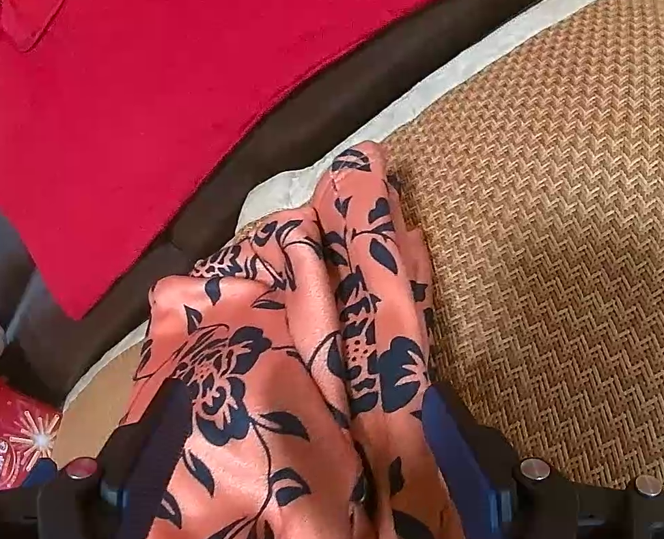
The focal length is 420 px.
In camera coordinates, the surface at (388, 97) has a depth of 354mm.
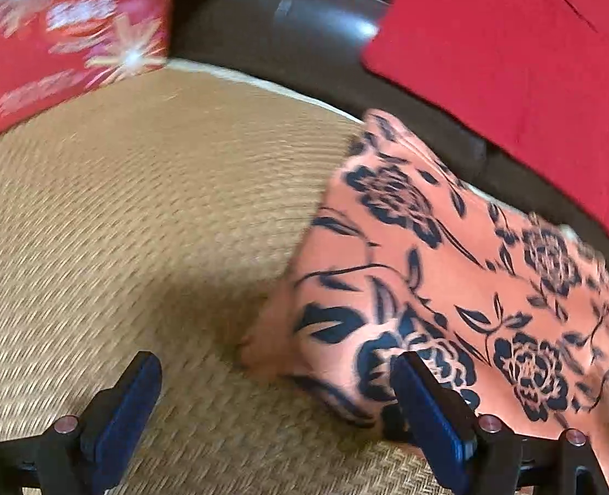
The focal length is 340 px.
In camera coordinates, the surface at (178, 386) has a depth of 149mm.
